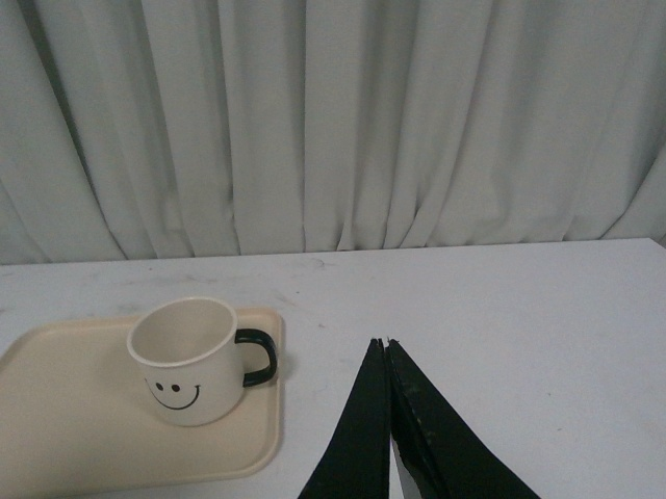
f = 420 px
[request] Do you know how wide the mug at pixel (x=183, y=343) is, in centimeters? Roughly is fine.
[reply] 10 centimeters.
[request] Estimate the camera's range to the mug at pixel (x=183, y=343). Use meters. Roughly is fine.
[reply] 0.42 meters.
